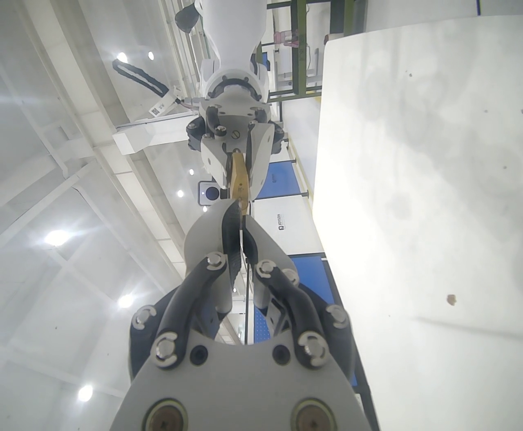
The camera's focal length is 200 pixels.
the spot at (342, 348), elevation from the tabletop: 0.17 m
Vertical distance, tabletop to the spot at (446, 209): 0.00 m
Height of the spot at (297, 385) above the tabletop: 0.19 m
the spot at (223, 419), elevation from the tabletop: 0.21 m
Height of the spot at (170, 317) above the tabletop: 0.23 m
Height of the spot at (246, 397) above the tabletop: 0.20 m
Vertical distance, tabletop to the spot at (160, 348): 0.23 m
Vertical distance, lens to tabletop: 0.19 m
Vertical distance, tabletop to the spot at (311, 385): 0.18 m
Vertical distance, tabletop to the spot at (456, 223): 0.00 m
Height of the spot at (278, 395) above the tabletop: 0.19 m
